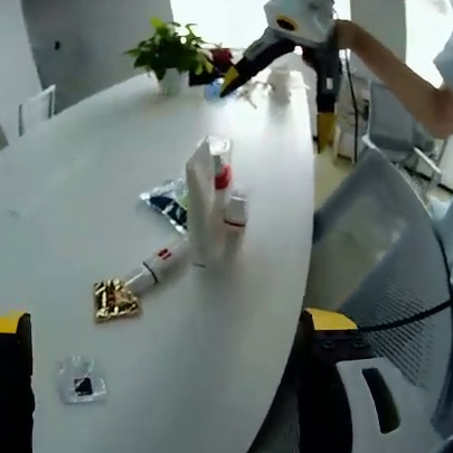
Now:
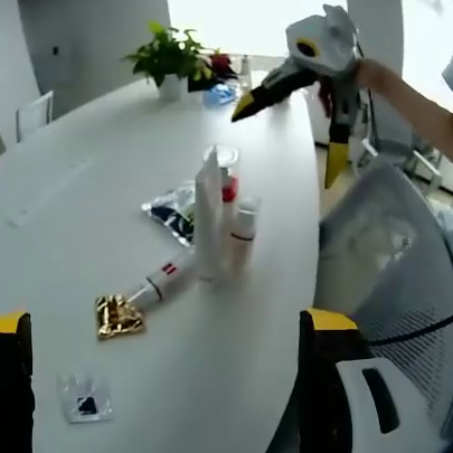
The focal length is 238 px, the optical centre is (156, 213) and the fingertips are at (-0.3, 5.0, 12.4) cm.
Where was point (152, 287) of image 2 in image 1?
[148, 272]
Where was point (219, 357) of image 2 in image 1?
[211, 339]
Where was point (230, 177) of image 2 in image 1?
[223, 165]
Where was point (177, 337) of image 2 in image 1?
[171, 319]
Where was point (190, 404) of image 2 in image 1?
[183, 385]
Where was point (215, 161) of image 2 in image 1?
[207, 149]
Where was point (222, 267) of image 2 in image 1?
[214, 252]
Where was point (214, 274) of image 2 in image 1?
[207, 259]
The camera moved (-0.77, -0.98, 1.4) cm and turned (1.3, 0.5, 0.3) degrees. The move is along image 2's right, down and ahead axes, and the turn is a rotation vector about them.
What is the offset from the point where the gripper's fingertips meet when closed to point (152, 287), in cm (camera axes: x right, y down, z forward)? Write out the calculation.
Same point in image 1: (148, 272)
Lens distortion: too large to triangulate
Depth ≈ 28.8 cm
Right of the camera ≈ -0.5 cm
Down from the camera ≈ 9.3 cm
Offset = (right, down, depth) − fingertips = (-0.5, 9.3, 28.8) − (-0.3, 5.0, 12.4) = (-0.2, 4.3, 16.4) cm
If I closed now, would that point be between the fingertips? no
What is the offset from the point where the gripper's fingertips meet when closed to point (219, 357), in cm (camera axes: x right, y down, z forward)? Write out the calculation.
Same point in image 1: (211, 339)
Lens distortion: too large to triangulate
Depth ≈ 22.9 cm
Right of the camera ≈ 7.3 cm
Down from the camera ≈ 16.5 cm
Offset = (right, down, depth) − fingertips = (7.3, 16.5, 22.9) − (-0.3, 5.0, 12.4) = (7.6, 11.5, 10.5) cm
If I closed now, would that point be between the fingertips? no
